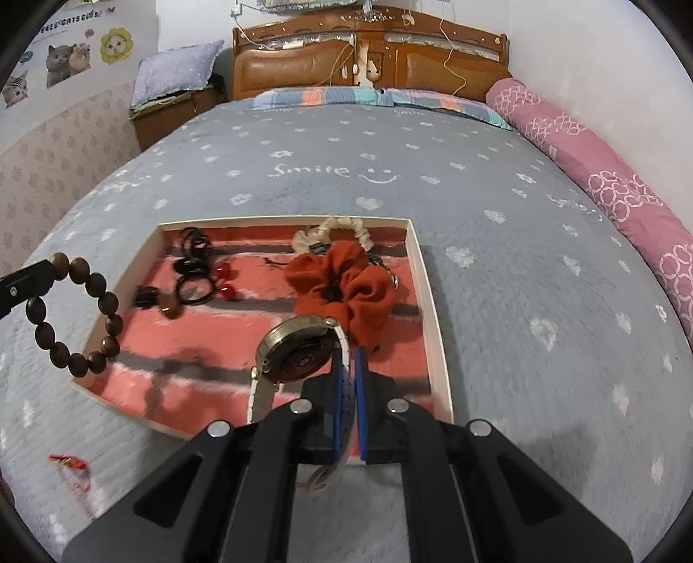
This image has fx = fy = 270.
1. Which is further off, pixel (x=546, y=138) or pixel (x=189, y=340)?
pixel (x=546, y=138)
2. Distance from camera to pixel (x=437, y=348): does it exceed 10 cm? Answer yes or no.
yes
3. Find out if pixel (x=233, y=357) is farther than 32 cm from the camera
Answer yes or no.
no
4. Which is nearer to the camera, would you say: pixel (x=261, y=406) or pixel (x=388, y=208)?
pixel (x=261, y=406)
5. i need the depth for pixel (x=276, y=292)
approx. 25.7 cm
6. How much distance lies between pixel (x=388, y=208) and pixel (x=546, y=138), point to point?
approx. 91.9 cm
